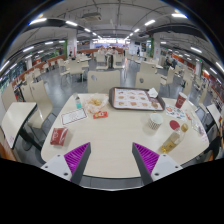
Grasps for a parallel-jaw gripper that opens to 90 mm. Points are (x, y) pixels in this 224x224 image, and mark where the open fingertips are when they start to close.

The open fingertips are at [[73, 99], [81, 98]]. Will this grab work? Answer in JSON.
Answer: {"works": true}

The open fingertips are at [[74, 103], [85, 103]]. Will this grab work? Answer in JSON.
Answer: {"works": false, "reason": "slips"}

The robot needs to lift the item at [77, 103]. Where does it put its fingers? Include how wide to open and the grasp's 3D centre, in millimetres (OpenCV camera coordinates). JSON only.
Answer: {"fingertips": [[72, 101], [81, 97]], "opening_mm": 63, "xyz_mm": [-231, -79, 527]}

